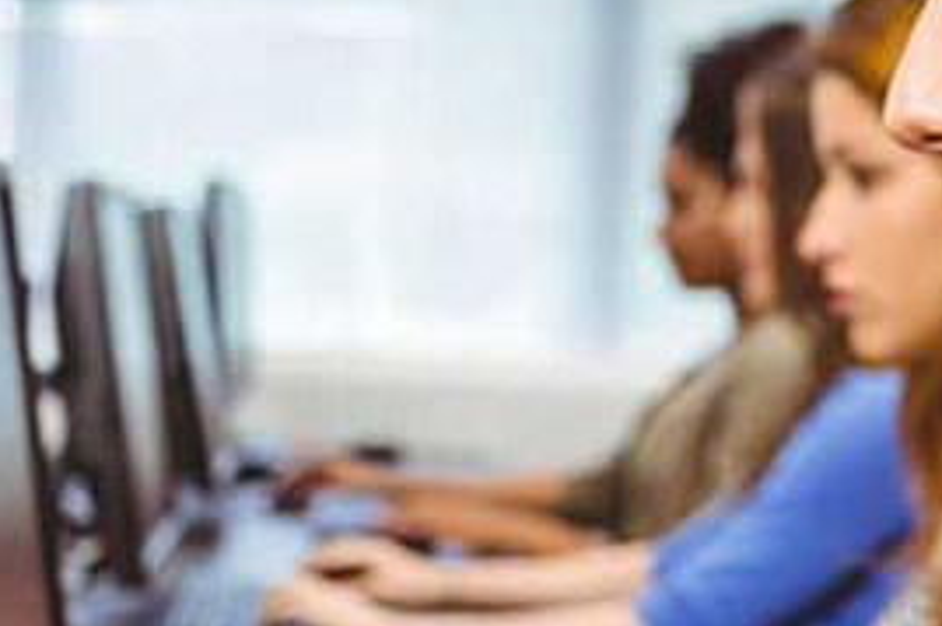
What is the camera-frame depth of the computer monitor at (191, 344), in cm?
293.0
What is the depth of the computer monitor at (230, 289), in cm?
420.7
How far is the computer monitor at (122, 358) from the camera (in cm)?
218.0
